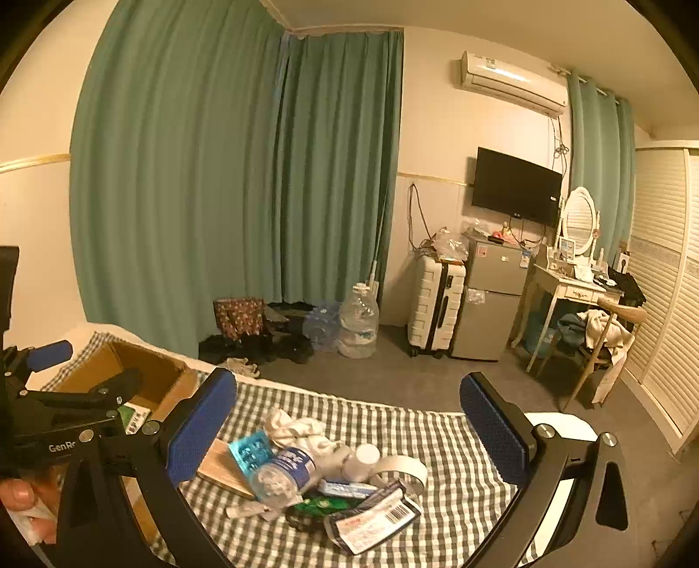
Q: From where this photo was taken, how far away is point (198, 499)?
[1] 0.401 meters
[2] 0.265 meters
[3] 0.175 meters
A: [2] 0.265 meters
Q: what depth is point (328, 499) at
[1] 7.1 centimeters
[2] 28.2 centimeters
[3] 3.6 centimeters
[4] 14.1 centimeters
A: [2] 28.2 centimeters
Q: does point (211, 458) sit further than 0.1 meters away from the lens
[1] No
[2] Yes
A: [2] Yes
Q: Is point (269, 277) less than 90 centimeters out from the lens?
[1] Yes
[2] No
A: [2] No
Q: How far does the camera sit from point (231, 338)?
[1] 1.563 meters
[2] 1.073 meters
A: [1] 1.563 meters
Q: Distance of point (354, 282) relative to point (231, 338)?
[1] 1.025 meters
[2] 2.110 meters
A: [1] 1.025 meters
